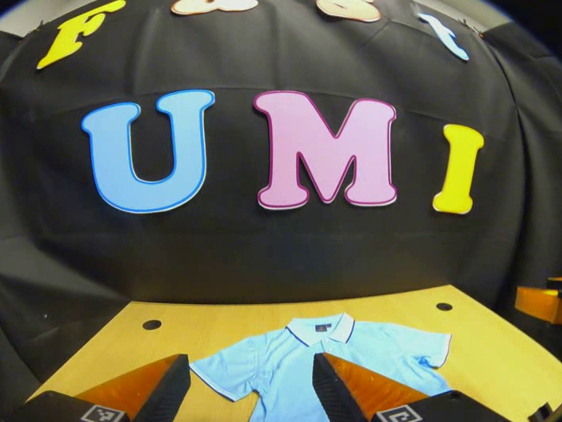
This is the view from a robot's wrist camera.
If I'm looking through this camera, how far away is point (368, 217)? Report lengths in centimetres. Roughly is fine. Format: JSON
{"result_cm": 62}
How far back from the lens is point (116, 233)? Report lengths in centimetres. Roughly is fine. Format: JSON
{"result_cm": 55}
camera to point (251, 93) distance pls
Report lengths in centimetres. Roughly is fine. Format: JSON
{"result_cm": 53}
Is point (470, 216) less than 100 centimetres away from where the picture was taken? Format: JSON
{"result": true}
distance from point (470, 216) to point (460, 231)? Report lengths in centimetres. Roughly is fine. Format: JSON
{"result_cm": 7}
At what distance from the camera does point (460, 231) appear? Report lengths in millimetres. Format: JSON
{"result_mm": 665}
